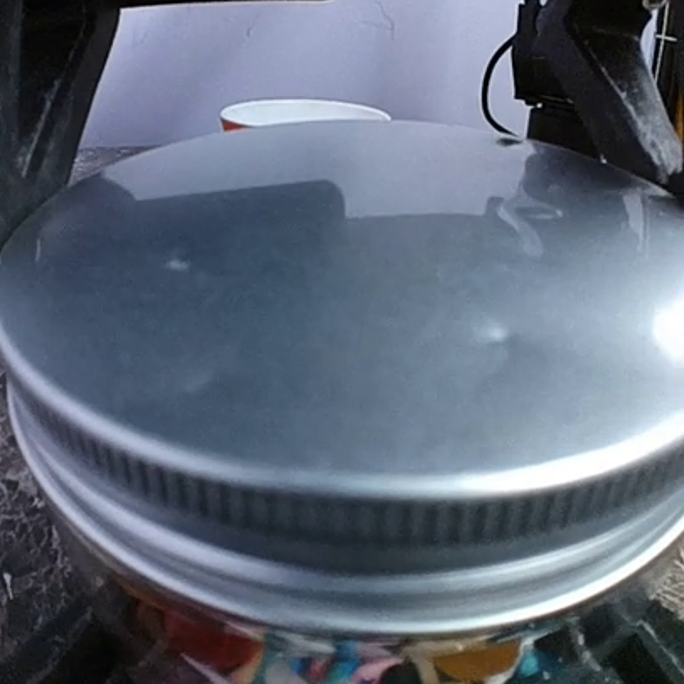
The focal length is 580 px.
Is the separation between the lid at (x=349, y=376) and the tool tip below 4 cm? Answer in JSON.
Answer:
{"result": false}
